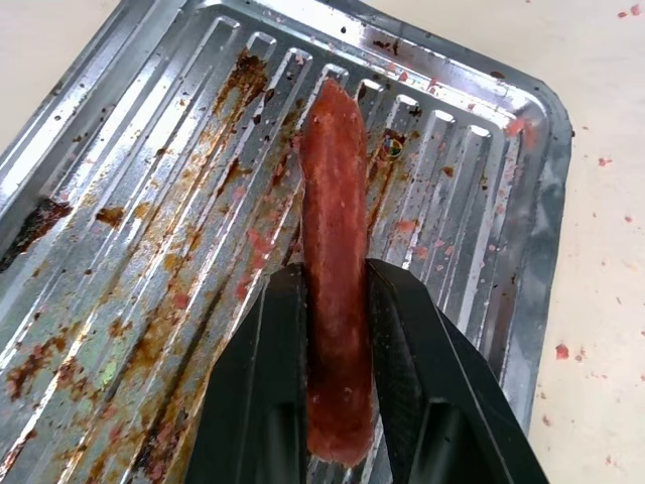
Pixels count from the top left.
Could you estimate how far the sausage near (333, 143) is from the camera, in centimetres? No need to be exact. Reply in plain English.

Along the camera's viewing axis, the sausage near (333, 143) is 9 centimetres out.

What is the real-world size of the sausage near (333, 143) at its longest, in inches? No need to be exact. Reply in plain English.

The maximum extent of the sausage near (333, 143) is roughly 4 inches.

